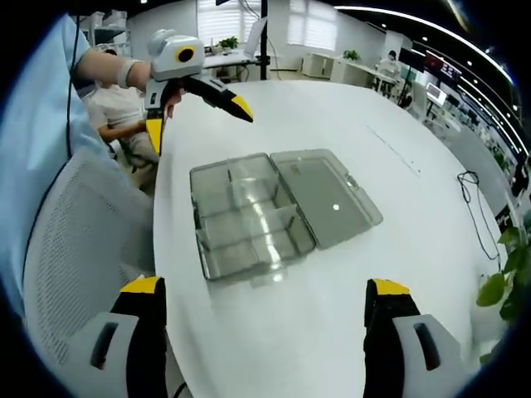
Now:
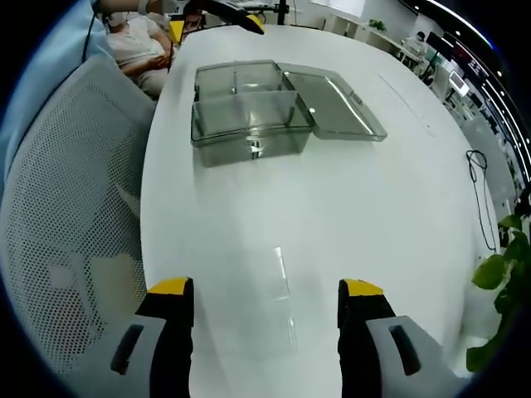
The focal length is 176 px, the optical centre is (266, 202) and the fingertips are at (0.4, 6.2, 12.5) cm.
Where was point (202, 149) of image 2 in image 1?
[215, 282]
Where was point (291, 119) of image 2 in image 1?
[292, 225]
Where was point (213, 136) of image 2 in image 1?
[224, 275]
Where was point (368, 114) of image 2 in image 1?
[365, 199]
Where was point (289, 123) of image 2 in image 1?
[290, 228]
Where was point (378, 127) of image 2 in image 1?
[376, 212]
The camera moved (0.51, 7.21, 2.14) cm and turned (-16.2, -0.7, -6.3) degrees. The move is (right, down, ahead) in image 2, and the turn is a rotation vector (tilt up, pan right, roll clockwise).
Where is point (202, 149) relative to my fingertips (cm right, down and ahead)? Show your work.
Same point in image 1: (215, 282)
Lens distortion: too large to triangulate
Depth by eye ≈ 14.4 cm
Right of the camera ≈ -5.6 cm
Down from the camera ≈ -4.7 cm
Offset = (right, down, depth) - fingertips = (-5.6, -4.7, 14.4) - (0.4, 6.2, 12.5) = (-6.0, -10.9, 1.9) cm
If I closed now, would that point be between the fingertips? no
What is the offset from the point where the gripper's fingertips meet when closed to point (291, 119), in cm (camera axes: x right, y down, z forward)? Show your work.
Same point in image 1: (292, 225)
Lens distortion: too large to triangulate
Depth by eye ≈ 19.3 cm
Right of the camera ≈ 3.1 cm
Down from the camera ≈ -10.0 cm
Offset = (right, down, depth) - fingertips = (3.1, -10.0, 19.3) - (0.4, 6.2, 12.5) = (2.7, -16.2, 6.8) cm
If I closed now, would that point be between the fingertips? no
